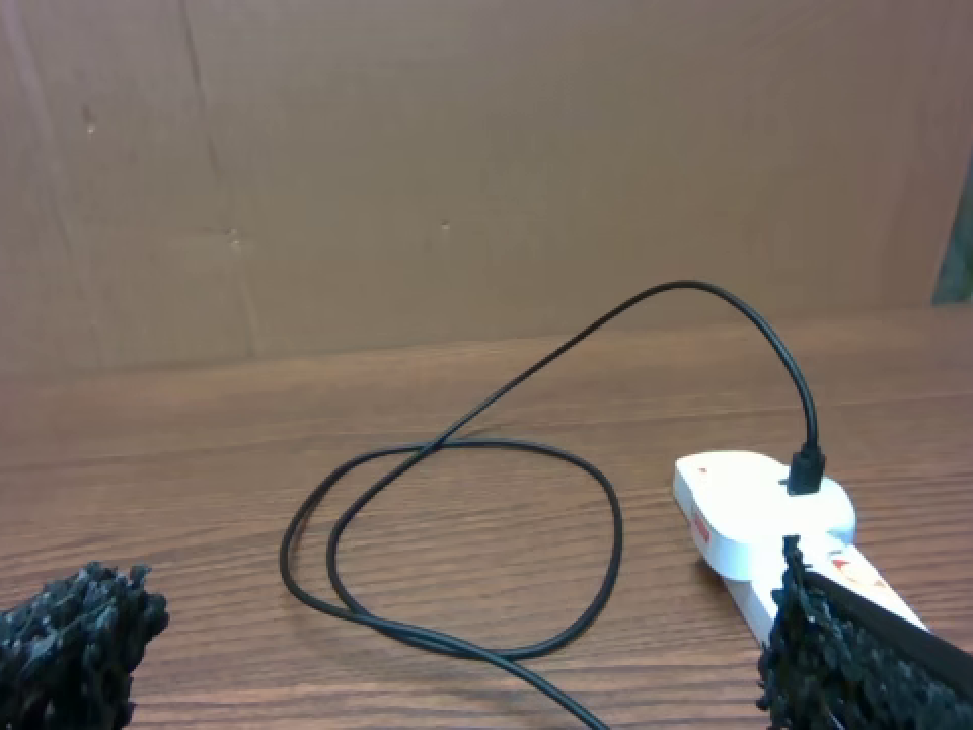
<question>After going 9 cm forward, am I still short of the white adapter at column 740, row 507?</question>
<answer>Yes</answer>
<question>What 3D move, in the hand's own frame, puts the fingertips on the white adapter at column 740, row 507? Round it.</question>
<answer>Measured from the fingertips in gripper coordinates, the white adapter at column 740, row 507 lies 13 cm right, 12 cm down and 18 cm forward.</answer>
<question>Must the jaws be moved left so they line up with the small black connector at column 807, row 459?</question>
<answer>No</answer>
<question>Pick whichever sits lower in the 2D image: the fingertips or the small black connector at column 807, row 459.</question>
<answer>In the 2D image, the fingertips appear lower than the small black connector at column 807, row 459.</answer>
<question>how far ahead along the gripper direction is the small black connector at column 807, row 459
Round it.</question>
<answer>The along-axis distance from the fingertips to the small black connector at column 807, row 459 works out to 18 cm.</answer>
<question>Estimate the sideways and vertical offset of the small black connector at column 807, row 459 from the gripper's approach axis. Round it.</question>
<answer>The in-plane displacement from the gripper axis to the small black connector at column 807, row 459 amounts to 16 cm right and 9 cm down.</answer>
